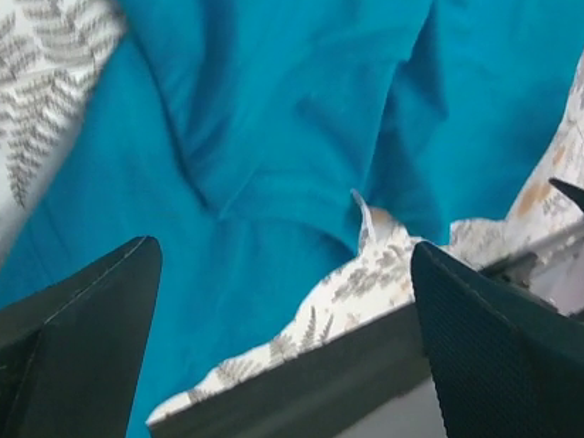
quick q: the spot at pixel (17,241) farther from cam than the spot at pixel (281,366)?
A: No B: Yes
A

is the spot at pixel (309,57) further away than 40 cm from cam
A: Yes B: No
B

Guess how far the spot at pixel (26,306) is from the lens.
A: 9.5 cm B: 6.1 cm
A

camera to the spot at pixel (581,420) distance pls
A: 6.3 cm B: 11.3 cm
A

